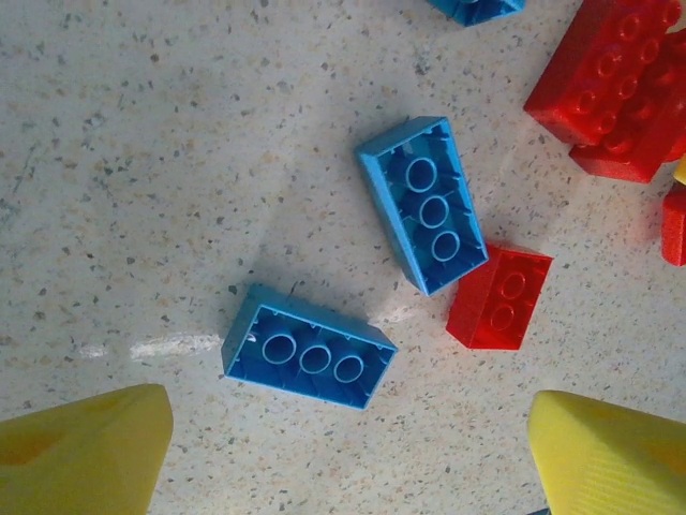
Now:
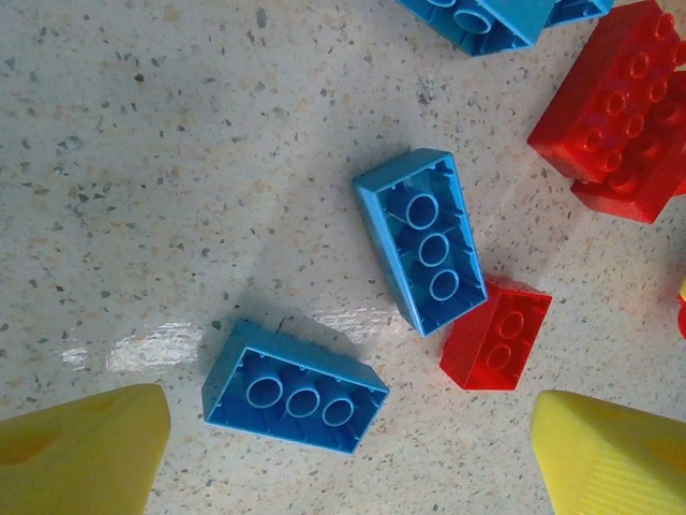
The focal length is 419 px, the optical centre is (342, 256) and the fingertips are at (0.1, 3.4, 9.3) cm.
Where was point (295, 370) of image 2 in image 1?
[307, 329]
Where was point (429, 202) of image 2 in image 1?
[427, 165]
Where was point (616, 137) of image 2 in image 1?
[609, 99]
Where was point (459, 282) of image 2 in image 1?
[460, 244]
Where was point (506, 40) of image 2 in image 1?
[495, 7]
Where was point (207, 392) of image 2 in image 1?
[226, 353]
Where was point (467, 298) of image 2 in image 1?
[468, 259]
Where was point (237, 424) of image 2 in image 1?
[255, 378]
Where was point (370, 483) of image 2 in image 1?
[383, 444]
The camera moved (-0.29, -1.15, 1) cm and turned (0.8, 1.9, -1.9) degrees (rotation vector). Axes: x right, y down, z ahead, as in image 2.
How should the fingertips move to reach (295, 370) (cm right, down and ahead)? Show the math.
Same point in image 1: (307, 329)
Lens distortion: small
With the camera's turn undone = (307, 329) rotated by (-0.8, -1.9, 1.9) degrees = (290, 334)
Disparity in y = 334 - 370 = -36 px
Pixels from centre = 334 - 256 = 78 px
Depth = (focal length * move down - pixels from centre * move ahead) / disparity = (419 * (-1.15) - 78 * 1) / (-36) = (-481.85 - 78) / (-36) = -559.85 / (-36) = 15.6 cm
Right of the camera = (x - centre x) * depth / focal length = (295 - 342) * 15.6 / 419 = -1.7 cm
Down from the camera = (y - centre y) * depth / focal length = (370 - 256) * 15.6 / 419 = 4.2 cm
From the fingertips = (right, down, depth) - fingertips = (-1.7, 4.2, 15.6) - (0.1, 3.4, 9.3) = (-1.8, 0.8, 6.3) cm
Would closing now pinch that exact spot? no
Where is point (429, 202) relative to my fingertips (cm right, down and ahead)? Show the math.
Same point in image 1: (427, 165)
Lens distortion: small
With the camera's turn undone = (427, 165) rotated by (-0.8, -1.9, 1.9) degrees = (415, 174)
Disparity in y = 174 - 202 = -28 px
Pixels from centre = 174 - 256 = -82 px
Depth = (focal length * move down - pixels from centre * move ahead) / disparity = (419 * (-1.15) - (-82) * 1) / (-28) = (-481.85 - (-82)) / (-28) = -399.85 / (-28) = 14.3 cm
Right of the camera = (x - centre x) * depth / focal length = (429 - 342) * 14.3 / 419 = 3.0 cm
Down from the camera = (y - centre y) * depth / focal length = (202 - 256) * 14.3 / 419 = -1.8 cm
From the fingertips = (right, down, depth) - fingertips = (3.0, -1.8, 14.3) - (0.1, 3.4, 9.3) = (2.9, -5.2, 5.0) cm
Would closing now pinch that exact spot? no
